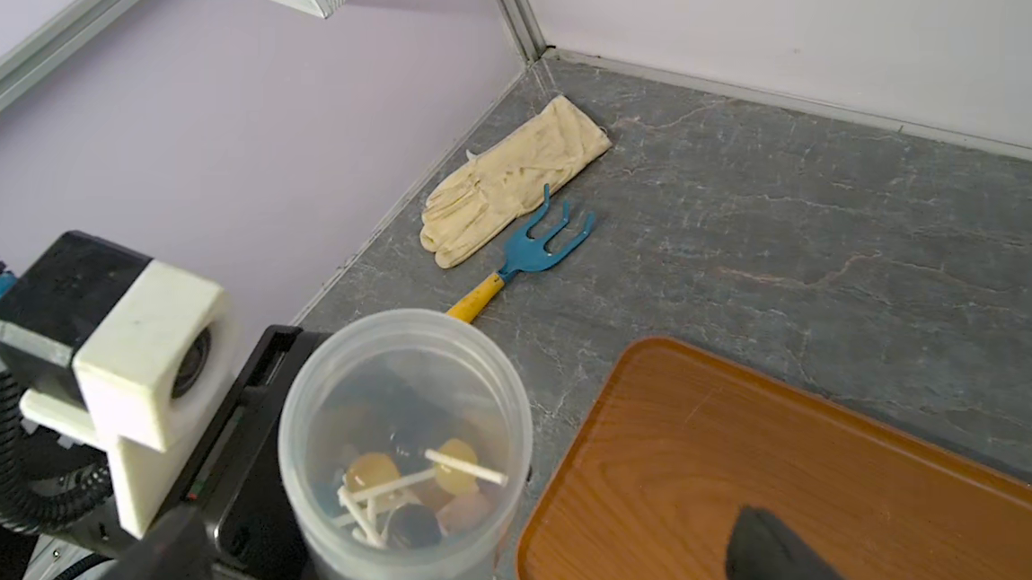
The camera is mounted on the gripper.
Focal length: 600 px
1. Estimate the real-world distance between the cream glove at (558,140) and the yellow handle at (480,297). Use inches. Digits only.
8.6
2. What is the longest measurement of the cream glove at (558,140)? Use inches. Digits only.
9.6
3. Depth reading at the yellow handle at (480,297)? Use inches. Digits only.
24.8
